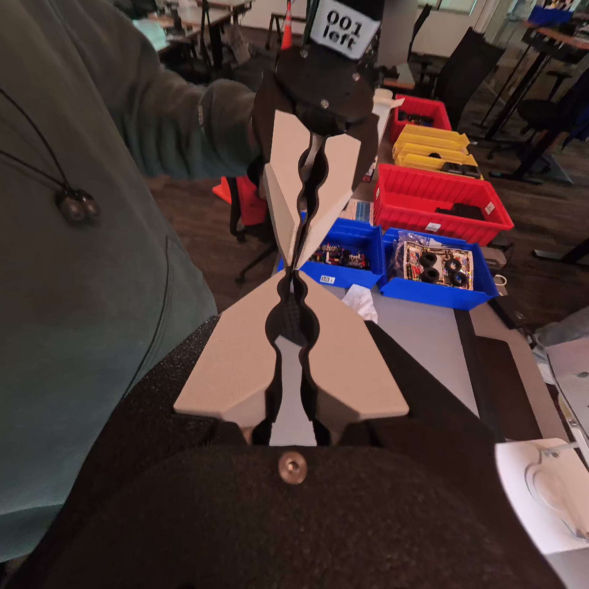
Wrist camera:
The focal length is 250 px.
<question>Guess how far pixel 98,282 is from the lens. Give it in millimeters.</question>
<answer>Looking through the camera, pixel 98,282 is about 190 mm away.</answer>
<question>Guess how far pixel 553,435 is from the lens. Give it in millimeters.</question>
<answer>Looking through the camera, pixel 553,435 is about 560 mm away.</answer>
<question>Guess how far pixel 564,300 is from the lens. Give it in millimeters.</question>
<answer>Looking through the camera, pixel 564,300 is about 1785 mm away.</answer>
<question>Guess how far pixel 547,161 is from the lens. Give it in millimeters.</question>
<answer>Looking through the camera, pixel 547,161 is about 2922 mm away.</answer>
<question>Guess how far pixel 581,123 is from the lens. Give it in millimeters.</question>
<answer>Looking through the camera, pixel 581,123 is about 2448 mm away.</answer>
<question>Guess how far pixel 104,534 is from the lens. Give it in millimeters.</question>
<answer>Looking through the camera, pixel 104,534 is about 41 mm away.</answer>
